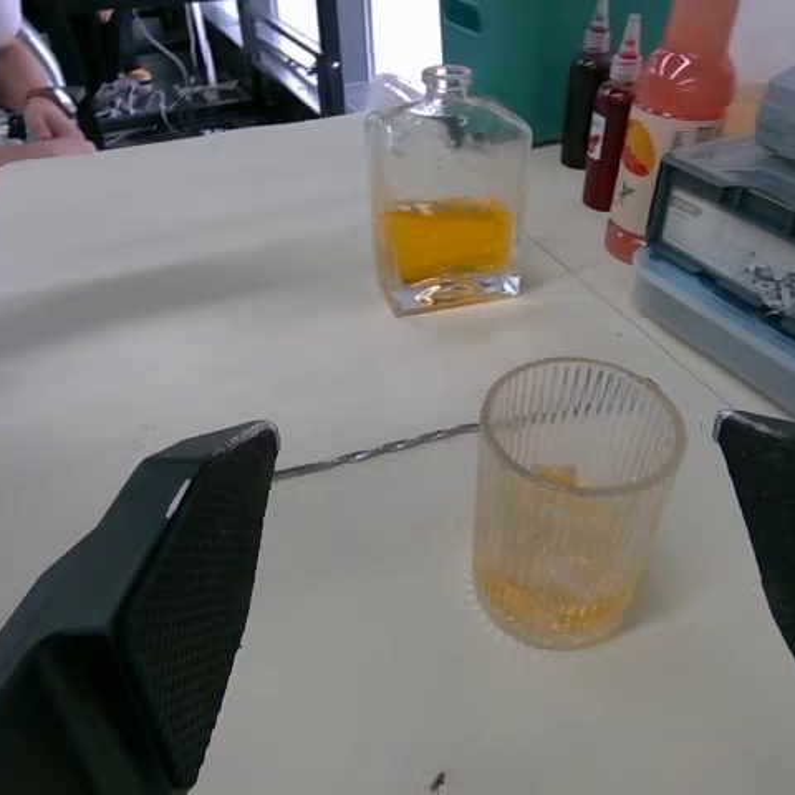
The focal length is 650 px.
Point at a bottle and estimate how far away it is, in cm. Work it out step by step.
Position in the image: (686, 90)
Edge pixels: (632, 114), (706, 139)
Apparent span = √((706 − 632)² + (139 − 114)²) = 78 px
Real span ≈ 5.1 cm
Distance = focal length × real span / apparent span = 650 × 5.1 / 78 = 42.5 cm
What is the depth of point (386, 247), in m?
0.409
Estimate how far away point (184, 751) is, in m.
0.068
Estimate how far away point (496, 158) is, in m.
0.381
